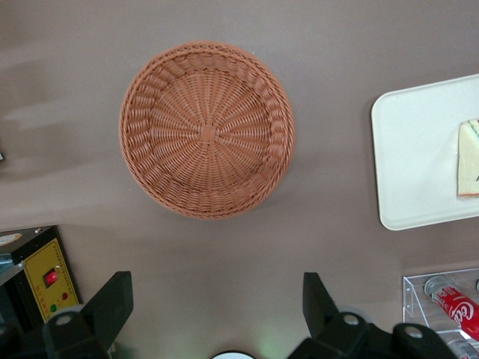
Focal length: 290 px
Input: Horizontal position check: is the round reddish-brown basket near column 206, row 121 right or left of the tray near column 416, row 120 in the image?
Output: left
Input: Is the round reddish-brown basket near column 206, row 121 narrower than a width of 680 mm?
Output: Yes
